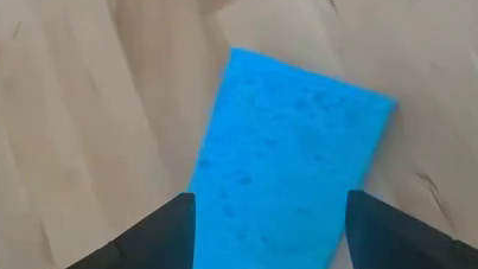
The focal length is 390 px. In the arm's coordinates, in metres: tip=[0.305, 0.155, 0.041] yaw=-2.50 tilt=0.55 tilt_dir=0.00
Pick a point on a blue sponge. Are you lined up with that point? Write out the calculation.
Blue sponge: pixel (297, 123)
Spot straight below the gripper: (308, 189)
Gap right in the image ≈ -0.004 m
Gap up in the image ≈ 0.024 m
Image right, in the arm's axes = (cos(yaw), sin(yaw)) = (cos(-2.50), sin(-2.50)) = (-0.801, -0.598)
Image up, in the arm's axes = (-sin(yaw), cos(yaw)) = (0.598, -0.801)
Move = gap right × image right + gap up × image up = -0.004 × (-0.801, -0.598) + 0.024 × (0.598, -0.801) = (0.018, -0.017) m
Target = tip + move = (0.305, 0.155) + (0.018, -0.017) = (0.323, 0.138) m
Length of the move = √(0.018² + (-0.017)²) = 0.025 m
Lined up (within 0.02 m)? 0.025 ≥ 0.02, so no
